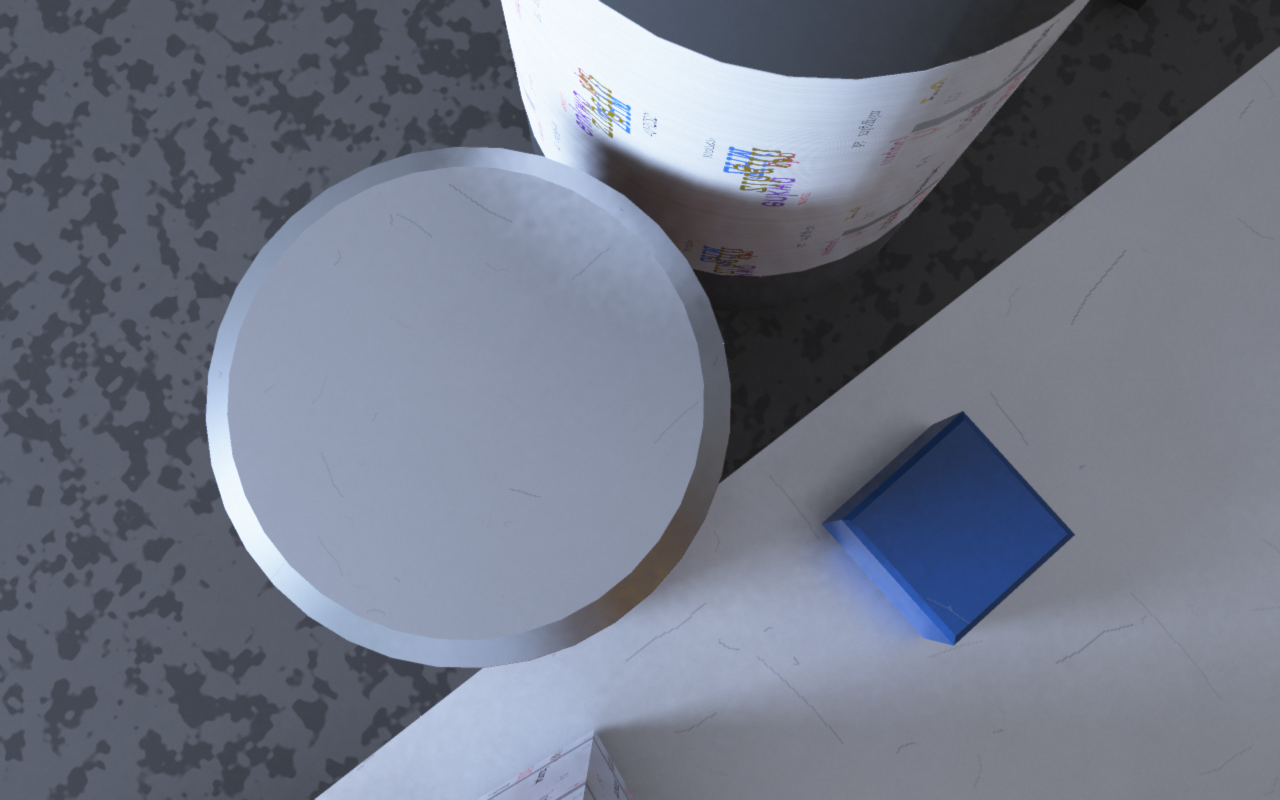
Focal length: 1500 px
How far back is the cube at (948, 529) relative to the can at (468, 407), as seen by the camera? Approximately 77 millimetres.
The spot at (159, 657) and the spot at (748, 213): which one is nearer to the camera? Pretty sure it's the spot at (748, 213).
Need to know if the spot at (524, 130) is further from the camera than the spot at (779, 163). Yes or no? yes
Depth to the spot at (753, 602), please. The spot at (753, 602) sits about 314 millimetres away.
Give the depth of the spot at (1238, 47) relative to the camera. It's about 329 millimetres away.
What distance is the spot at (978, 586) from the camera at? 284 millimetres or so.
